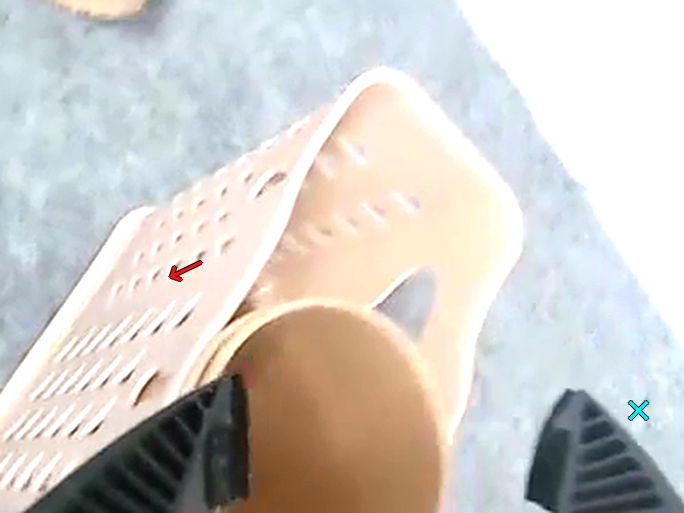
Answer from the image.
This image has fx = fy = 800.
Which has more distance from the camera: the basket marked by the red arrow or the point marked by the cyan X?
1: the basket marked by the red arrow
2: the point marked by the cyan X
2
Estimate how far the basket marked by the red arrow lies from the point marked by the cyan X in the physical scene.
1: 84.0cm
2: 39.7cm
2
